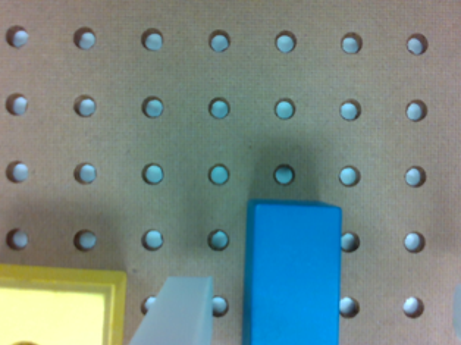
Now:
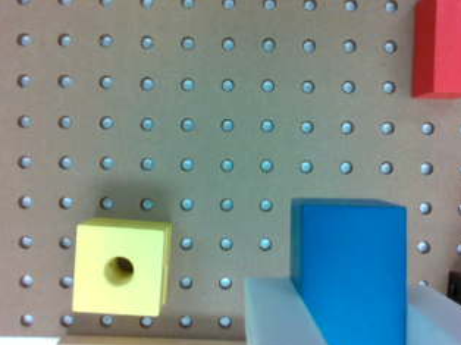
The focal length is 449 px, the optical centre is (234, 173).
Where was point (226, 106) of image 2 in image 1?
[217, 76]
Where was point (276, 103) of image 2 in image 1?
[300, 71]
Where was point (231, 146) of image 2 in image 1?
[225, 141]
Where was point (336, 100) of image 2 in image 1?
[398, 66]
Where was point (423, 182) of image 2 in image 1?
out of view
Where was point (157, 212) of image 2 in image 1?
[103, 253]
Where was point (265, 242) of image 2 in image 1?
hidden
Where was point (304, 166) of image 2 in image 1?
[346, 174]
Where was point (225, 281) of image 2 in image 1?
out of view
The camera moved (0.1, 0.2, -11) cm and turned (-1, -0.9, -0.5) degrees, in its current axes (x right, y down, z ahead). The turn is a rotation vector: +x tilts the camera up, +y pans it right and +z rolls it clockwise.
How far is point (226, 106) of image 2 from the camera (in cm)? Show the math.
Same point in image 1: (217, 76)
Lens distortion: small
With the camera's turn undone = (217, 76) rotated by (1, 0.9, 0.5) degrees = (225, 68)
Disparity in y = 68 - 106 = -38 px
Pixels from centre = 68 - 173 = -105 px
Depth = (focal length · move down - pixels from centre · move ahead) / disparity = (449 · 0.2 - (-105) · (-11)) / (-38) = (89.8 - 1155) / (-38) = -1065.2 / (-38) = 28.0 cm
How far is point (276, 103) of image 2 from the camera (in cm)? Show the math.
Same point in image 1: (300, 71)
Lens distortion: small
With the camera's turn undone = (300, 71) rotated by (1, 0.9, 0.5) degrees = (308, 63)
Disparity in y = 63 - 103 = -40 px
Pixels from centre = 63 - 173 = -110 px
Depth = (focal length · move down - pixels from centre · move ahead) / disparity = (449 · 0.2 - (-110) · (-11)) / (-40) = (89.8 - 1210) / (-40) = -1120.2 / (-40) = 28.0 cm
